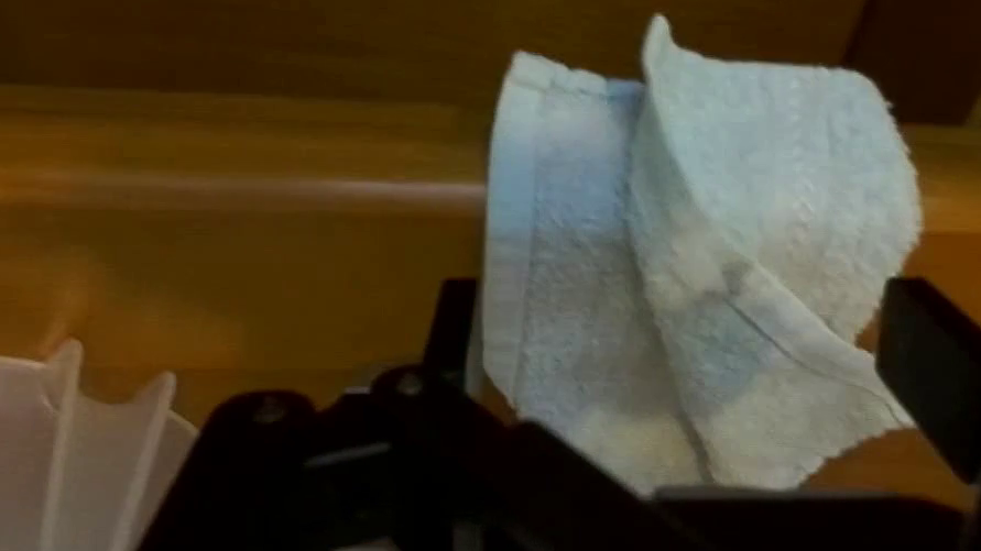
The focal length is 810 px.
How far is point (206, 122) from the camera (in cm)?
23.3
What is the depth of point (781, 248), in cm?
23.8
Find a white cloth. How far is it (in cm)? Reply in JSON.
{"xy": [707, 199], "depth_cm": 22.9}
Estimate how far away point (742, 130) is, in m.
0.243
